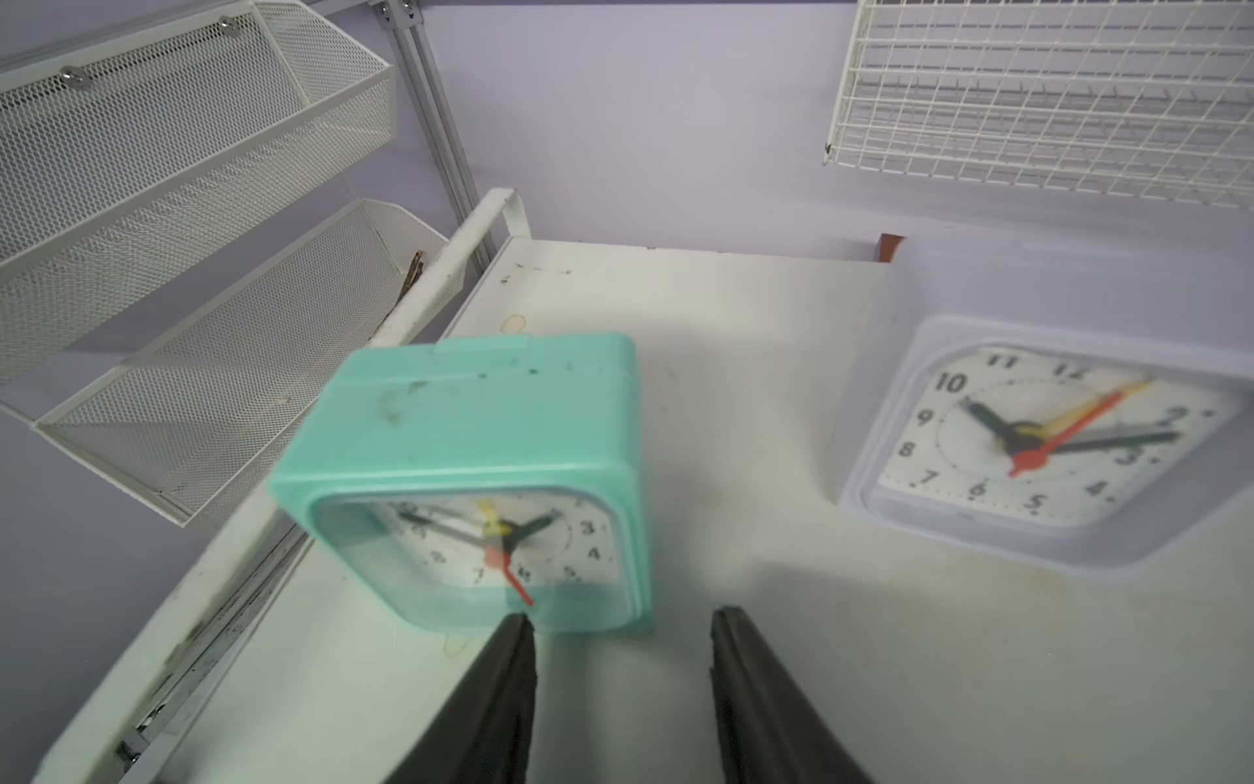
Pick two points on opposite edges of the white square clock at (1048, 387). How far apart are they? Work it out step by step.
Actual size ≈ 6.8 cm
Endpoints: (1035, 561), (1060, 247)
Size in pixels = √((1060 - 1035)² + (561 - 247)²) = 315 px
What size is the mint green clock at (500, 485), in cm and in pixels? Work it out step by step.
Actual size ≈ 5.6 cm
Endpoints: (275, 496), (639, 479)
Size in pixels = √((639 - 275)² + (496 - 479)²) = 364 px
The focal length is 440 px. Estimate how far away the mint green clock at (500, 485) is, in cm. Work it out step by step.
Depth = focal length × actual size / size in pixels = 440 × 5.6 / 364 = 6.8 cm
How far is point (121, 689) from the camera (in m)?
0.09
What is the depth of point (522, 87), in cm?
51.0
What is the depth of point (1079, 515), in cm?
9.8
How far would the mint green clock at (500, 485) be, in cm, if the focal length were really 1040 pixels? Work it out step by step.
Depth = focal length × actual size / size in pixels = 1040 × 5.6 / 364 = 16.0 cm
